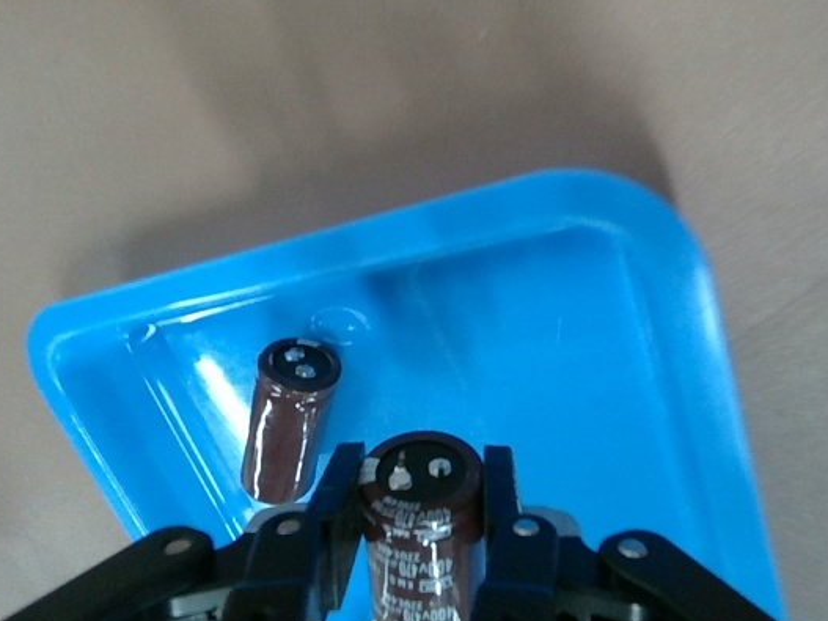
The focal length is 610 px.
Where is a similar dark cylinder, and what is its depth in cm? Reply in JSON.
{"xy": [291, 418], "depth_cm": 21.8}
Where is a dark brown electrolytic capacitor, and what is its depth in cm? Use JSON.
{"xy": [418, 541], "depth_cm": 13.0}
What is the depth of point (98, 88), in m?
0.218
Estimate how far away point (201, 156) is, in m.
0.216
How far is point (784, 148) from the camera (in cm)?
16.1
